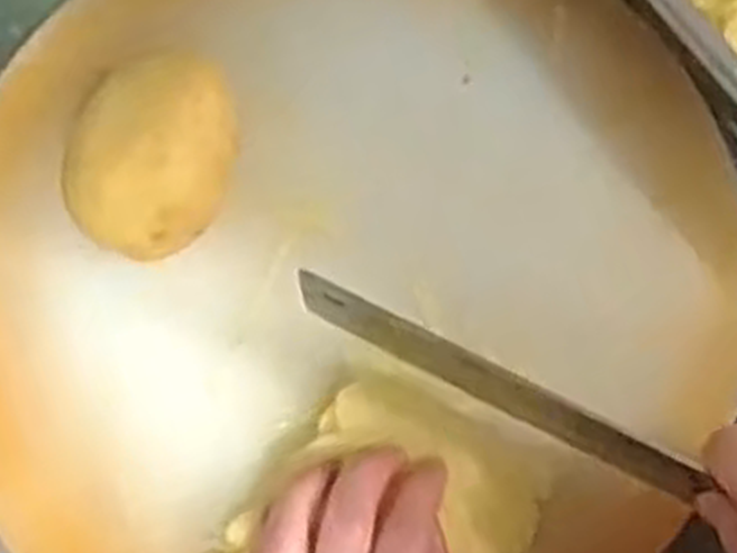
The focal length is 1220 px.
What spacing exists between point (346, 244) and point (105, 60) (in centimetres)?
13.5

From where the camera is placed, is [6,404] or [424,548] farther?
[6,404]

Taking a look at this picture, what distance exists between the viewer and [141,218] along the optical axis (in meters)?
0.51

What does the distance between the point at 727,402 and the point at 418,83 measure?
197 millimetres

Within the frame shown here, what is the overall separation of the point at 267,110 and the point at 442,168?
0.272 ft

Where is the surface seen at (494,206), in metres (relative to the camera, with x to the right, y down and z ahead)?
(0.057, -0.032, 0.552)

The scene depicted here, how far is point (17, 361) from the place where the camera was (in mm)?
541

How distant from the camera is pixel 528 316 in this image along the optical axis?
1.788 ft

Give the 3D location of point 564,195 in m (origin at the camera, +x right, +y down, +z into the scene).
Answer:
(0.089, -0.037, 0.549)

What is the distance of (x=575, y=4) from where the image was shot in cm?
55.1

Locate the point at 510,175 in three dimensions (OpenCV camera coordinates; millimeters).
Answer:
(65, -46, 552)

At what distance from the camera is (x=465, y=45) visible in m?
0.55

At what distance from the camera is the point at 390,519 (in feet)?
1.58

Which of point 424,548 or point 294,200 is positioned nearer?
point 424,548

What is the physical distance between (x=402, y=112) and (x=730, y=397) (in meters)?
0.19

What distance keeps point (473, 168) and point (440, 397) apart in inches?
4.19

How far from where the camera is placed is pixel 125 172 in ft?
1.64

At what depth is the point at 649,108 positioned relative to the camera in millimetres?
545

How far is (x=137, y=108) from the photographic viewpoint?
509 mm

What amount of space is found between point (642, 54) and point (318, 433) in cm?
22.3
